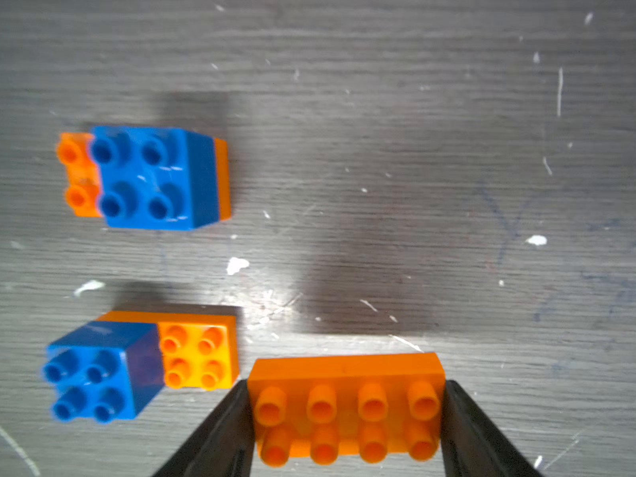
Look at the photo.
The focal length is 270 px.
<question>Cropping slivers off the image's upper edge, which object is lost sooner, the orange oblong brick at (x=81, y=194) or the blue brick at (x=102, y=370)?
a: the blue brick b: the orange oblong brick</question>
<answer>b</answer>
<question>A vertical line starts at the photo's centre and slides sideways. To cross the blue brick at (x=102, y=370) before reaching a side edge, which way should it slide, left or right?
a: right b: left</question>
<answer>b</answer>
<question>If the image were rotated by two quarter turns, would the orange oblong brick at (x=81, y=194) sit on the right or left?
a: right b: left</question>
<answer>a</answer>
